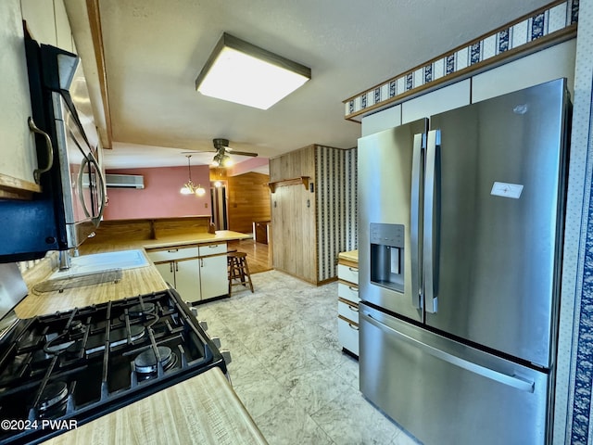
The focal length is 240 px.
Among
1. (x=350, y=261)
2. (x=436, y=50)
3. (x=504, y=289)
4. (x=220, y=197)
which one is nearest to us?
(x=504, y=289)

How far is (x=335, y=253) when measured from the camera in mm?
4316

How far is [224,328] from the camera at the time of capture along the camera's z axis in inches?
107

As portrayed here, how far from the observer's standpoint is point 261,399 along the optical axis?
1.74 meters

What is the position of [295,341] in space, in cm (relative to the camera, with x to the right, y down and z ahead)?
(-1, 119, 244)

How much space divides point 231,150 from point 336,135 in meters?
1.57

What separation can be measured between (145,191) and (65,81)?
6856mm

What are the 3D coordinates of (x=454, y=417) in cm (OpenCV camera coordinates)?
(79, 98, 122)

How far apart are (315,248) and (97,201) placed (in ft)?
10.8

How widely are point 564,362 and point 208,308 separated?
10.7 feet

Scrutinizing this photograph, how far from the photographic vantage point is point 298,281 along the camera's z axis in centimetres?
431

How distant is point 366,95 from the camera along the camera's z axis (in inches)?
78.1

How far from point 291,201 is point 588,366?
386 centimetres

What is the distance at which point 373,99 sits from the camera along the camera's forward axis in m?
1.93

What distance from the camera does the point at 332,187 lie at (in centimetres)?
416

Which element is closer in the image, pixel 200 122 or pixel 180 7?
pixel 180 7

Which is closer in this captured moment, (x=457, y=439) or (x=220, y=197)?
(x=457, y=439)

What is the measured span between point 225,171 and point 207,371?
8.08m

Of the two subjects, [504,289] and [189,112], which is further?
[189,112]

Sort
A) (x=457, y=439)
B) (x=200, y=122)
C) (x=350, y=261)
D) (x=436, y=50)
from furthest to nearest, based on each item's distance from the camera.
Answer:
(x=200, y=122)
(x=350, y=261)
(x=436, y=50)
(x=457, y=439)

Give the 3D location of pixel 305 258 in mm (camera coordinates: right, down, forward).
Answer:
(153, 621, 4246)

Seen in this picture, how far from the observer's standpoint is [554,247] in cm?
93

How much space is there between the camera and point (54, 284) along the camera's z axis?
159cm
